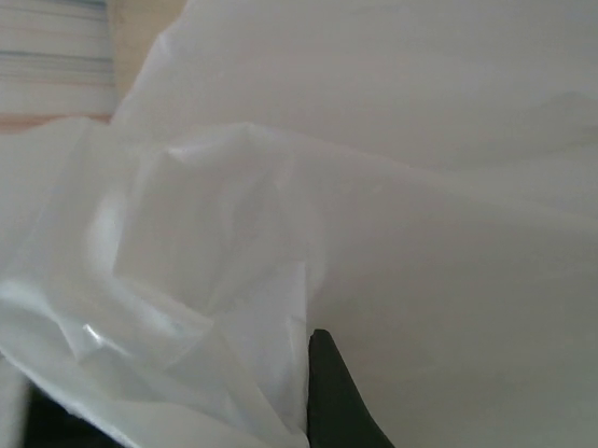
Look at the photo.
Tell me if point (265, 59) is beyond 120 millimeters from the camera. Yes
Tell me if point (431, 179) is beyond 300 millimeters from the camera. No
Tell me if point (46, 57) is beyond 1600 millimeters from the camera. No
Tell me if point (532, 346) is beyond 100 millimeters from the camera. Yes
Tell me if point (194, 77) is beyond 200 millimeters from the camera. Yes
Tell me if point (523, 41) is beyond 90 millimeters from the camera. Yes
